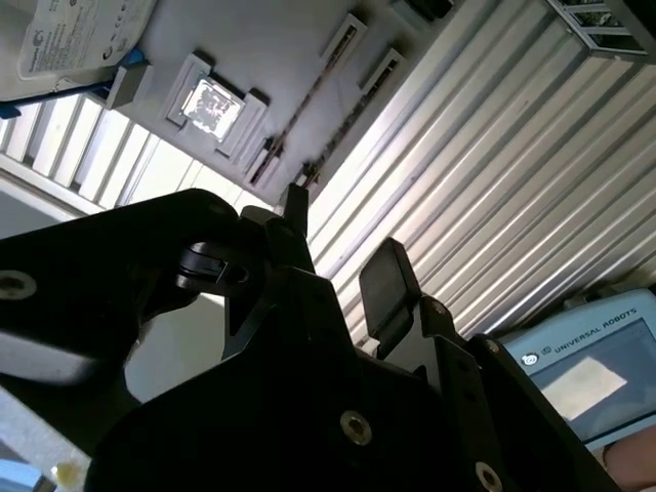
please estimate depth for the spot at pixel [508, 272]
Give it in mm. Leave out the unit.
396
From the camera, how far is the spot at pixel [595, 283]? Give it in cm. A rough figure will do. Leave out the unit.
40
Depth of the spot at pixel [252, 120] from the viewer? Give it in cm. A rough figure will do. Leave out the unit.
31
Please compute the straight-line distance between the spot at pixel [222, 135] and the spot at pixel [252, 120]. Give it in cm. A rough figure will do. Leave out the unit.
3
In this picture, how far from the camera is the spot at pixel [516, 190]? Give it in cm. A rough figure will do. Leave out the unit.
35
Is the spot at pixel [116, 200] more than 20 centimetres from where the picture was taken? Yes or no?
yes
